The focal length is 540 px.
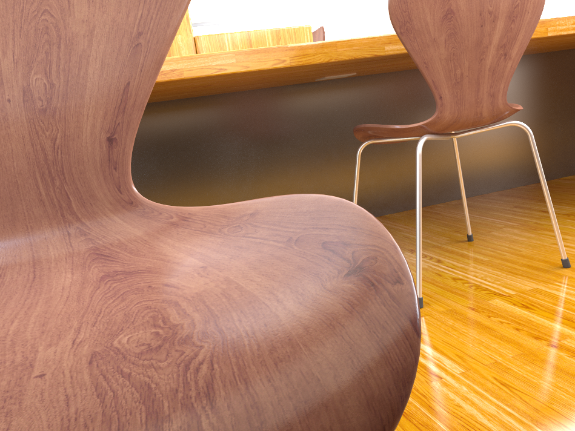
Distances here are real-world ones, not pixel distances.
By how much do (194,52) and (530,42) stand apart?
1.19m

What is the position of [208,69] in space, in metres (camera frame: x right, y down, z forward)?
(-0.17, -0.32, 1.17)

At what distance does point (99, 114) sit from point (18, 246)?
0.36 ft

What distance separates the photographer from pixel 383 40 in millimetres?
1290

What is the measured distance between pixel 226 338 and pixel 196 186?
5.74ft

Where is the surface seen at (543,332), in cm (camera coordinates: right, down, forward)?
(47, 21, 99)

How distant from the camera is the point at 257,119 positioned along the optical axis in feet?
6.42

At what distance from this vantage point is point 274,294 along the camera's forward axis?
23 cm

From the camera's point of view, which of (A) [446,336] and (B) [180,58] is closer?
(A) [446,336]

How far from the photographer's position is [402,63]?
5.46ft

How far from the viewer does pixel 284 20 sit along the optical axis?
675 cm

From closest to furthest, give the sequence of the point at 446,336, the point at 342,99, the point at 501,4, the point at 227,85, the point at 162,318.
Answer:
1. the point at 162,318
2. the point at 446,336
3. the point at 501,4
4. the point at 227,85
5. the point at 342,99

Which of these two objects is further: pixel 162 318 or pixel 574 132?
pixel 574 132

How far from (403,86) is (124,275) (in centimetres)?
195

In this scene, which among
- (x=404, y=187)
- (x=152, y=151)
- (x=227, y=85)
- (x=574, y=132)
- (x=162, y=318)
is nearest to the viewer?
(x=162, y=318)

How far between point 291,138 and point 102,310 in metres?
1.77

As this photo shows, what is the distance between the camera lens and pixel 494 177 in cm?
232

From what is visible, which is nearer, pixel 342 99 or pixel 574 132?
pixel 342 99

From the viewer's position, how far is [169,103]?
1852 millimetres

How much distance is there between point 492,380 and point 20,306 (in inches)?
29.5

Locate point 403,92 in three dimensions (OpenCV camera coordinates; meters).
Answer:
(0.46, -0.49, 2.13)

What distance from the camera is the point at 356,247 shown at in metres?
0.23

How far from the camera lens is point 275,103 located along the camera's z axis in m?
1.97
